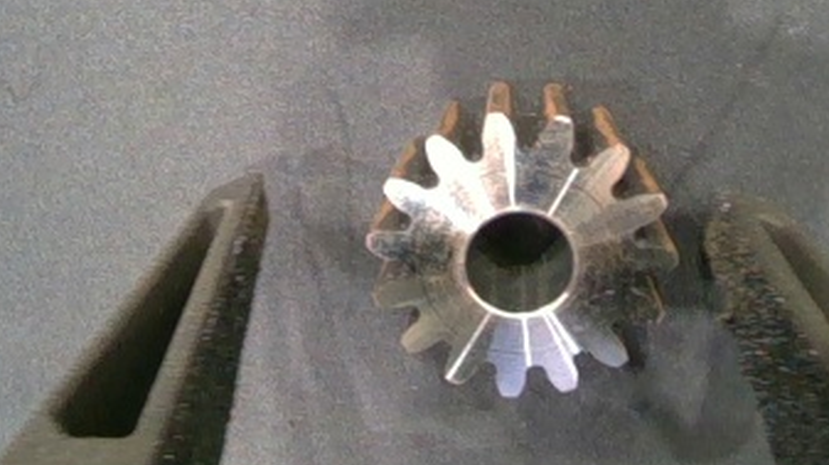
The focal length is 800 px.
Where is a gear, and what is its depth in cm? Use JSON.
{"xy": [527, 254], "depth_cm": 12.5}
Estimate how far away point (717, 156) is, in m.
0.13
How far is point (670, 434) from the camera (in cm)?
14.7
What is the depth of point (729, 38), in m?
0.12
